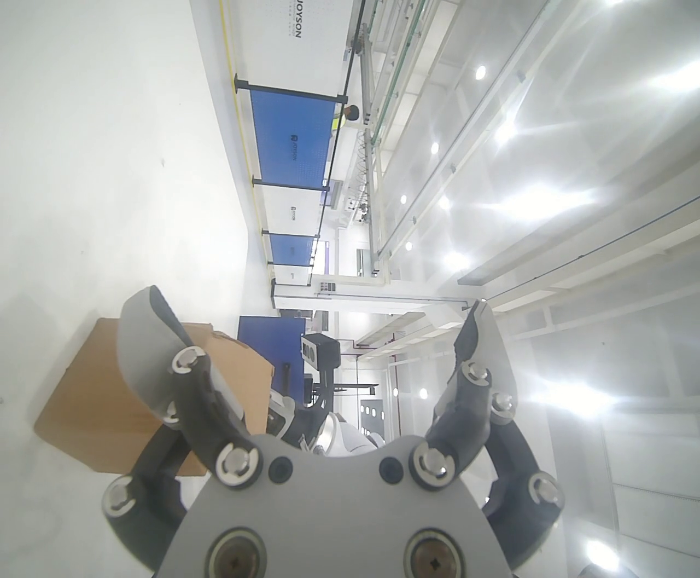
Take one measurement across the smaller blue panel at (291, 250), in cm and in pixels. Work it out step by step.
Physical size ≈ 82.3 cm
Edges: (270, 248), (312, 252)
Size in pixels = √((312 - 270)² + (252 - 248)²) = 42 px
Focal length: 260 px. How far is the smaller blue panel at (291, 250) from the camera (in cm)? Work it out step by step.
Distance = focal length · physical size / size in pixels = 260 · 82.3 / 42 = 509.5 cm
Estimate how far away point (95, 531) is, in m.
0.17
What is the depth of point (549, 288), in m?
4.17
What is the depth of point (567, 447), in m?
3.93
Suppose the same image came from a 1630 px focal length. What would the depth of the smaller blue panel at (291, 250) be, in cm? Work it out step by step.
Distance = focal length · physical size / size in pixels = 1630 · 82.3 / 42 = 3194.0 cm
